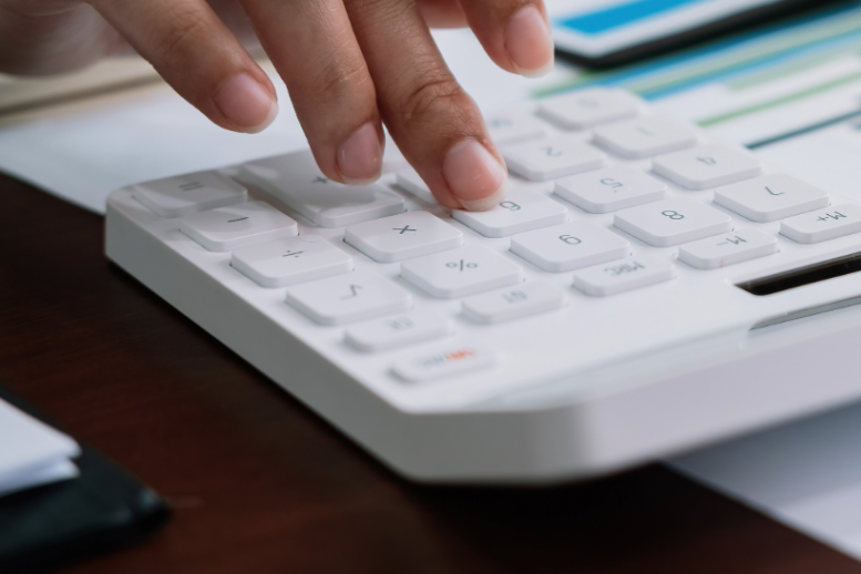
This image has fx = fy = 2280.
the calculator key near <320, 192> range from camera = 35.4 centimetres
the spot at <417, 83> z-depth = 36.5 centimetres
depth order the spot at <296, 416> vs the spot at <14, 203> - farther = The spot at <14, 203>
depth to the spot at <55, 245> = 36.5 centimetres
